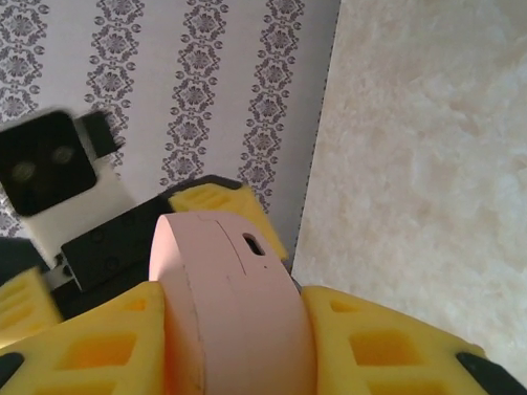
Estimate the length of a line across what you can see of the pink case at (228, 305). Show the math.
Actual size ≈ 2.8 cm
Endpoints: (166, 305), (303, 305)
Size in the image = 303 − 166 = 137 px
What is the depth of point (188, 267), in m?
0.08
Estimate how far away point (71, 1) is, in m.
0.62
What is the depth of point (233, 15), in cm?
69.4
